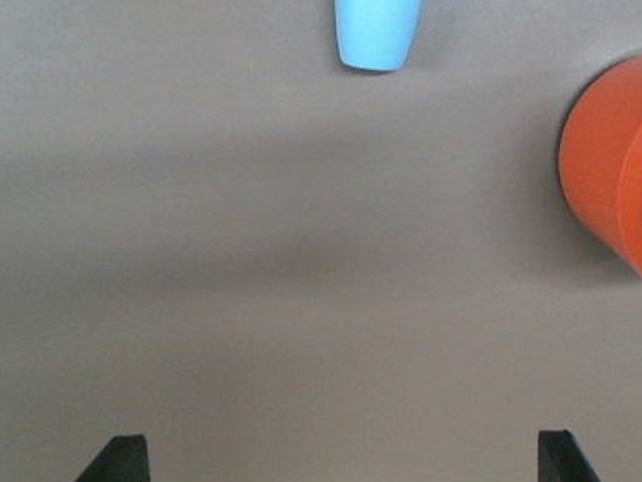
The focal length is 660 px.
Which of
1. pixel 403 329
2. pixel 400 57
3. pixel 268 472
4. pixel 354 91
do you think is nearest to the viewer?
pixel 400 57

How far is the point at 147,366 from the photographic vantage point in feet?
2.235

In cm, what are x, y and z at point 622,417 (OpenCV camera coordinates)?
(30.1, 17.7, 64.2)

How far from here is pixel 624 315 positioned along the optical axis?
611 mm

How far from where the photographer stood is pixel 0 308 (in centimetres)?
67.9

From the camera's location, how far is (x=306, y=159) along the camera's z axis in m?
0.603

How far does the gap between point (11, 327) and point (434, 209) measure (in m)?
0.430

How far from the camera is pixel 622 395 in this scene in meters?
0.636

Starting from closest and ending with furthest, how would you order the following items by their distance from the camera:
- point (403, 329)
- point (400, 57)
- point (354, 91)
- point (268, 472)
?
point (400, 57)
point (354, 91)
point (403, 329)
point (268, 472)

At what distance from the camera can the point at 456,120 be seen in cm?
57.7

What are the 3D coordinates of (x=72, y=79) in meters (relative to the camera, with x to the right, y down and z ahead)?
(-0.220, -0.145, 0.605)

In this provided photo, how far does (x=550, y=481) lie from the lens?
14.3 cm

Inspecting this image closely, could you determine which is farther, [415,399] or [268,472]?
[268,472]

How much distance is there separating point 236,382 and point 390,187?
250 mm

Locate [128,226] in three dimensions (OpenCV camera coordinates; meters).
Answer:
(-0.178, -0.014, 0.640)

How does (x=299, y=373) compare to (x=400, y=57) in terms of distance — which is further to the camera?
(x=299, y=373)

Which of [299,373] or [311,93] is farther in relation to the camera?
[299,373]

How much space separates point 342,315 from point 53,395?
306 mm

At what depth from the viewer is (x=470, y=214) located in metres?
0.600

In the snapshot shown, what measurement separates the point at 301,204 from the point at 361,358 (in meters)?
0.164

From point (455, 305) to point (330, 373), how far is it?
0.462ft

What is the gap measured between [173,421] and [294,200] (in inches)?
10.41

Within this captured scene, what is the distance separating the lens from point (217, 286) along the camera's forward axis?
0.648m
